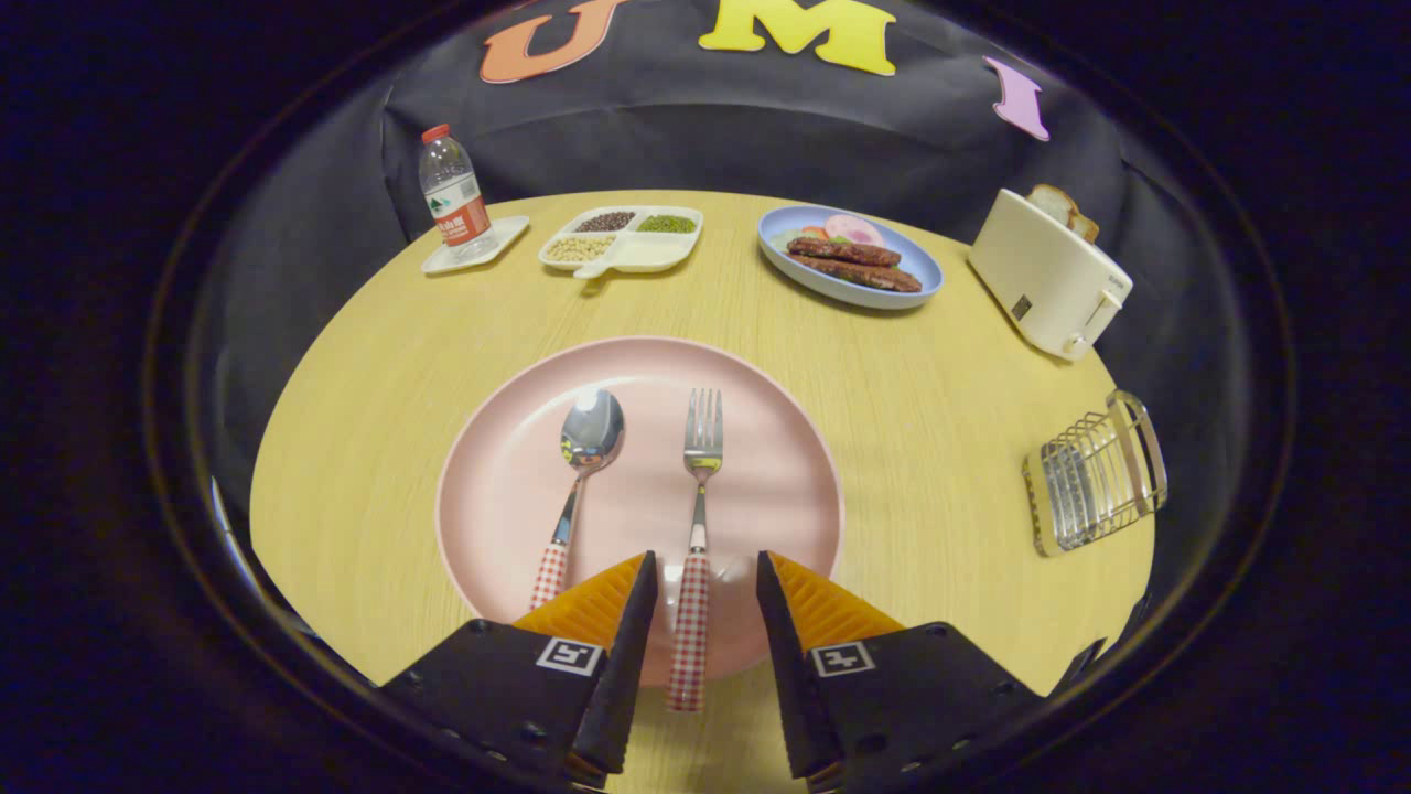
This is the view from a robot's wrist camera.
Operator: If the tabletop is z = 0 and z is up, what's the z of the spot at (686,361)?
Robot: About 0.021 meters
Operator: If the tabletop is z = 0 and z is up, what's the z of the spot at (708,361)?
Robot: About 0.024 meters
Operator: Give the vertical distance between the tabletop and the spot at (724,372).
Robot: About 0.022 meters
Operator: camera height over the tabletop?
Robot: About 0.183 meters
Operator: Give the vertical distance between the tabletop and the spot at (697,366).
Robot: About 0.019 meters
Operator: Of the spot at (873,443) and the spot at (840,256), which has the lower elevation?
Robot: The spot at (873,443)
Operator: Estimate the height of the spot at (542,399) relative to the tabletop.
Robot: About 0.016 meters
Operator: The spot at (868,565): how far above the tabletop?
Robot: About 0.000 meters
